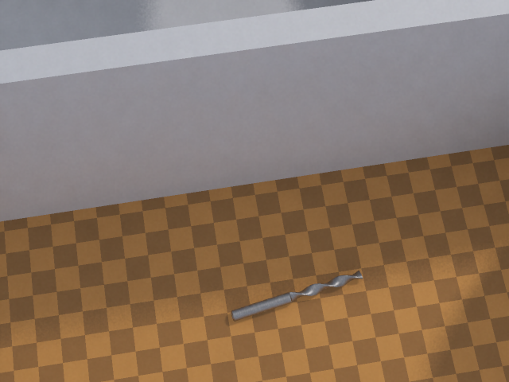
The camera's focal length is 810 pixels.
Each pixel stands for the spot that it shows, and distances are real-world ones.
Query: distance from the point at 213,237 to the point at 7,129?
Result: I get 11.0 cm.
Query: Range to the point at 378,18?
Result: Around 23.9 cm.
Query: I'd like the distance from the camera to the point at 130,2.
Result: That's 37.2 cm.
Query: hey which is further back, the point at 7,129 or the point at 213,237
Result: The point at 213,237, I'd say.
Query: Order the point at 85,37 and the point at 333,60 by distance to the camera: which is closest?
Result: I'd say the point at 333,60.
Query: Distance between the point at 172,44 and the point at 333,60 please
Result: About 5.1 cm.
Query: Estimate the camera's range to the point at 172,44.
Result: The point at 172,44 sits about 23.4 cm away.
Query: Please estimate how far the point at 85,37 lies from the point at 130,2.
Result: 2.7 cm or so.
